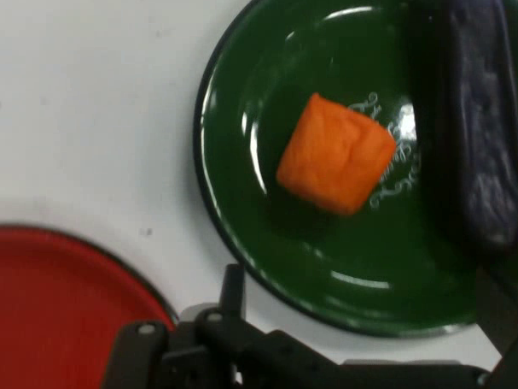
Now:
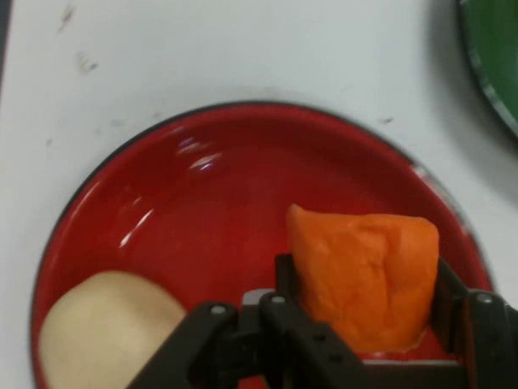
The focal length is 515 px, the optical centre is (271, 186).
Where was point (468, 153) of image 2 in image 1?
[220, 265]
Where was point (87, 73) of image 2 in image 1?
out of view
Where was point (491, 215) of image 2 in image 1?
hidden
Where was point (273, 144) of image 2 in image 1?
[30, 264]
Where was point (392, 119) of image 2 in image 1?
[152, 234]
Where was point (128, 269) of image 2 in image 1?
out of view
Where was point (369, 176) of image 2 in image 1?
[121, 294]
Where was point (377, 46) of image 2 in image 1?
[139, 164]
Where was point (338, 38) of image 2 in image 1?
[103, 156]
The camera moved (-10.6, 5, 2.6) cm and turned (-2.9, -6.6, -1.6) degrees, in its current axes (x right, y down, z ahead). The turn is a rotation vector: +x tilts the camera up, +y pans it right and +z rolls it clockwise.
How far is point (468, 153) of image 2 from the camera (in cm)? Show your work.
In image 1: (220, 265)
Lens distortion: small
With the camera's turn undone = (220, 265) rotated by (2.9, 6.6, 1.6) degrees = (278, 238)
Disparity in x = 278 − 468 = -190 px
Pixels from centre = 278 − 271 = 7 px
Depth = (focal length × move right − pixels from centre × move ahead) ÷ disparity = (515 × (-10.6) − 7 × 2.6) ÷ (-190) = (-5459 − 18.2) ÷ (-190) = -5477.2 ÷ (-190) = 28.8 cm
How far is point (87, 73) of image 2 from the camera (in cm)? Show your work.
In image 1: out of view, so can't triangulate
Estimated depth ≈ 32.6 cm
